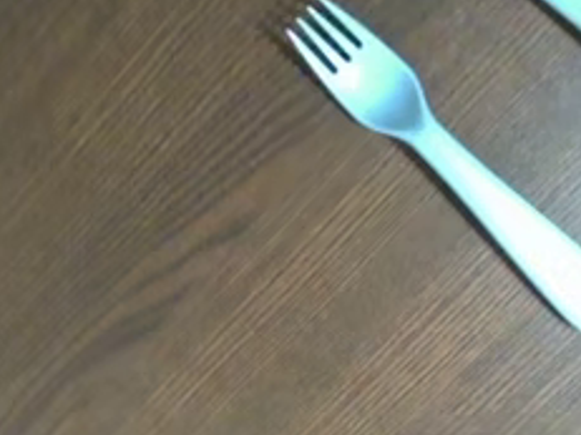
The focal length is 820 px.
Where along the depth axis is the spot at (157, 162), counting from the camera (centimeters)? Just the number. 30.3
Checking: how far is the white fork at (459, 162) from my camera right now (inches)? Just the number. 11.6
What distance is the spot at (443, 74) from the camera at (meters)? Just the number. 0.295
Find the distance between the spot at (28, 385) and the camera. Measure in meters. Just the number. 0.319
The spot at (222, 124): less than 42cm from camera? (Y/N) Y.
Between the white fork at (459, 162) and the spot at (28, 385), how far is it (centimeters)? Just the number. 18.7
